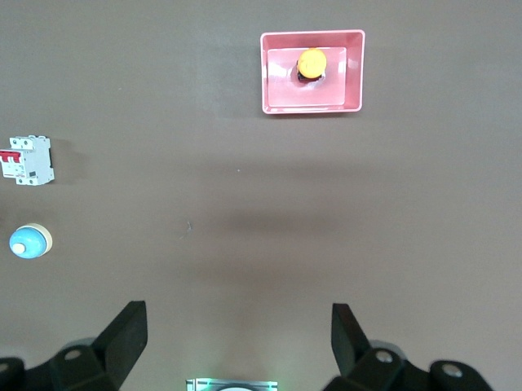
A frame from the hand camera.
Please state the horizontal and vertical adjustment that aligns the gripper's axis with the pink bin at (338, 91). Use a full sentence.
It's 13.7 cm right and 19.0 cm up in the gripper's frame.
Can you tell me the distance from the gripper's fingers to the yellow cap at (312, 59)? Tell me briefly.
The gap is 39.0 cm.
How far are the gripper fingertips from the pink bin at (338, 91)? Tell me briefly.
I estimate 44.2 cm.
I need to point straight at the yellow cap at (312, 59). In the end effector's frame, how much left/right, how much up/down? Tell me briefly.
Move the gripper 8.4 cm right and 22.1 cm up.
